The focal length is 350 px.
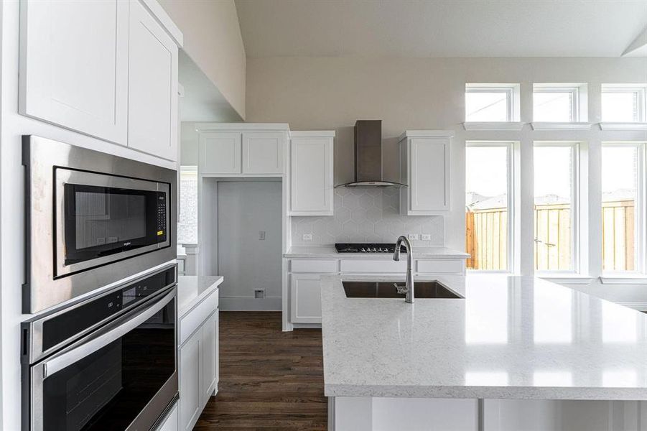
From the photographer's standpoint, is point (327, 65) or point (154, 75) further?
point (327, 65)

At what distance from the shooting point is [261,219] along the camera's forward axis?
14.9ft

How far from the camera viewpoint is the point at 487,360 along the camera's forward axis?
1144 millimetres

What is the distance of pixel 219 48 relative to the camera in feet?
11.0

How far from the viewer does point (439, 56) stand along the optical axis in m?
4.47

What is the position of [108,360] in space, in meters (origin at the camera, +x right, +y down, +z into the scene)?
(-0.63, 0.43, 1.04)

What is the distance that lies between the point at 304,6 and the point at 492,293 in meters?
3.56

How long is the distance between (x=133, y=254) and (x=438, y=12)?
4213mm

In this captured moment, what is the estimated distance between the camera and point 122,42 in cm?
112

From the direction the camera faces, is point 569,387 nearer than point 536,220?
Yes

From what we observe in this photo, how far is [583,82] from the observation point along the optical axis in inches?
177

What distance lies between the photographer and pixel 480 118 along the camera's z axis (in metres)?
4.61

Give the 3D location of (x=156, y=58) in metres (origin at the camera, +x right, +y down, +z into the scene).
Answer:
(-0.65, -0.61, 1.38)

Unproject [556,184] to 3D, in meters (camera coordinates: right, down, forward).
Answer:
(3.05, -0.40, 4.63)

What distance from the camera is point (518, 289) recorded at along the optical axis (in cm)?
210

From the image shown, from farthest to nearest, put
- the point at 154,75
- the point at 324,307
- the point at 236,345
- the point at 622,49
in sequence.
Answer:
the point at 622,49, the point at 236,345, the point at 324,307, the point at 154,75

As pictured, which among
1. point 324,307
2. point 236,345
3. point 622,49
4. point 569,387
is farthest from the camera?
point 622,49

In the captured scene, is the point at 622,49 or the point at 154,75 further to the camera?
the point at 622,49

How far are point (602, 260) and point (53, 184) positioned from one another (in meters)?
5.66

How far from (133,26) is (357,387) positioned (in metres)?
1.35

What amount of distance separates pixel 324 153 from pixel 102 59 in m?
3.18

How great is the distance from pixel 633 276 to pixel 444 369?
497 cm

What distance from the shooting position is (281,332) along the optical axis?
379 cm
